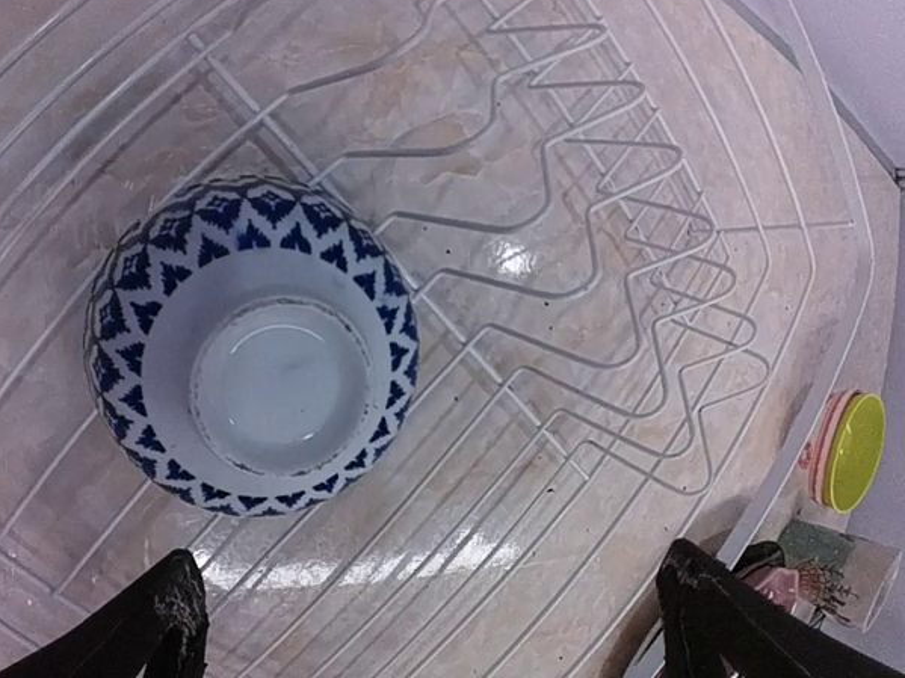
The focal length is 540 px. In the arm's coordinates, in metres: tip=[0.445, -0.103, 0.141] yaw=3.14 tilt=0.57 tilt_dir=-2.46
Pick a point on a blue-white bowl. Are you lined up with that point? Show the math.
Blue-white bowl: pixel (251, 331)
Going straight down, the gripper lands at: (333, 473)
Gap right in the image ≈ -0.022 m
Gap up in the image ≈ 0.044 m
Image right, in the arm's axes = (cos(yaw), sin(yaw)) = (cos(3.14), sin(3.14)) = (-1.000, 0.002)
Image up, in the arm's axes = (-sin(yaw), cos(yaw)) = (-0.002, -1.000)
Move = gap right × image right + gap up × image up = -0.022 × (-1.000, 0.002) + 0.044 × (-0.002, -1.000) = (0.022, -0.044) m
Target = tip + move = (0.445, -0.103) + (0.022, -0.044) = (0.467, -0.147) m
Length of the move = √(0.022² + (-0.044)²) = 0.049 m
Lined up (within 0.02 m)? 0.049 ≥ 0.02, so no
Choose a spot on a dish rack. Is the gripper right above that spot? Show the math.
Dish rack: pixel (600, 369)
Going straight down, the gripper lands at: (333, 473)
Gap right in the image ≈ 0.174 m
Gap up in the image ≈ -0.002 m
Image right, in the arm's axes = (cos(yaw), sin(yaw)) = (cos(3.14), sin(3.14)) = (-1.000, 0.002)
Image up, in the arm's axes = (-sin(yaw), cos(yaw)) = (-0.002, -1.000)
Move = gap right × image right + gap up × image up = 0.174 × (-1.000, 0.002) + (-0.002) × (-0.002, -1.000) = (-0.174, 0.002) m
Target = tip + move = (0.445, -0.103) + (-0.174, 0.002) = (0.271, -0.101) m
Length of the move = √((-0.174)² + 0.002²) = 0.174 m
Lined up (within 0.02 m)? 0.174 ≥ 0.02, so no
